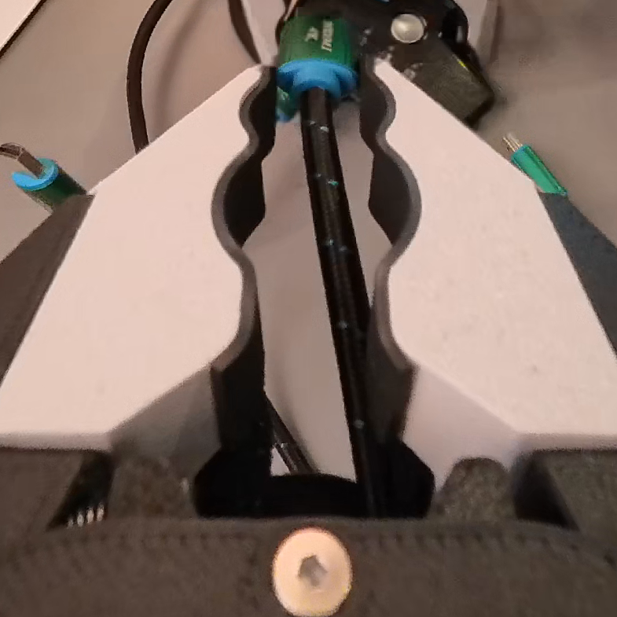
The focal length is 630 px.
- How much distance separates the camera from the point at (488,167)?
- Approximately 3.8 inches.
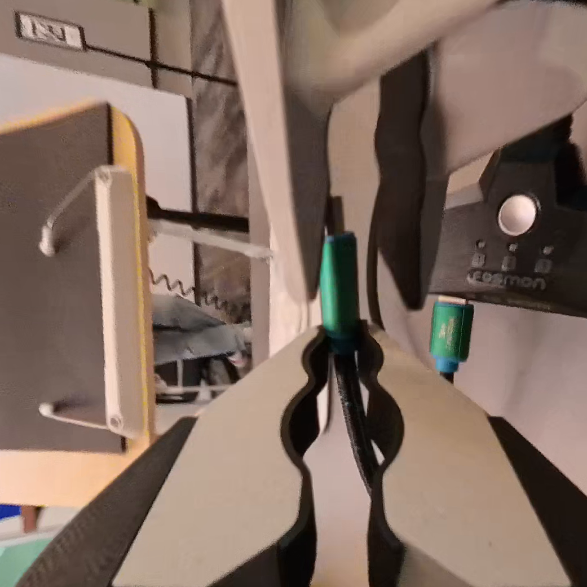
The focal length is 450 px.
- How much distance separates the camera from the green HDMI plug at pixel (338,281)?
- Approximately 4.8 inches.
